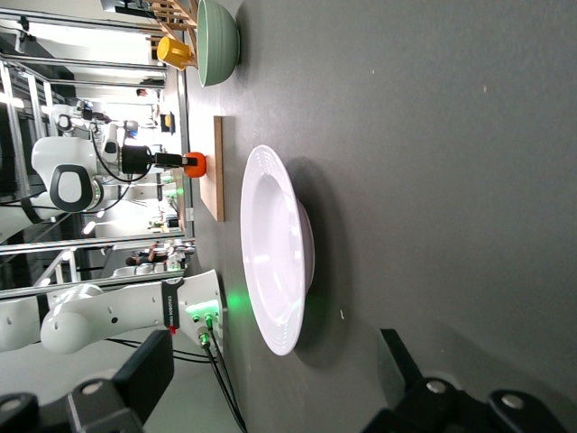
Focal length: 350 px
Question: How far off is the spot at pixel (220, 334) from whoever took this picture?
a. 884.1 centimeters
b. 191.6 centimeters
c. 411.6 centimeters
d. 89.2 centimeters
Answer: d.

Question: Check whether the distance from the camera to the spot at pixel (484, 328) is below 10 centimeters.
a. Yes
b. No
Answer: b.

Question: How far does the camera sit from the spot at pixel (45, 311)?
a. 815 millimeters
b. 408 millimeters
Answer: a.

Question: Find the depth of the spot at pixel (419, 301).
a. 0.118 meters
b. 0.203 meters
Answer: b.

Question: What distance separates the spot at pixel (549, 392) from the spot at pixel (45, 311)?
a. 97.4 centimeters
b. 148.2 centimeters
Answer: a.

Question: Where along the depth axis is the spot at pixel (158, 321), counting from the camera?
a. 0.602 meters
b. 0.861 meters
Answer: b.

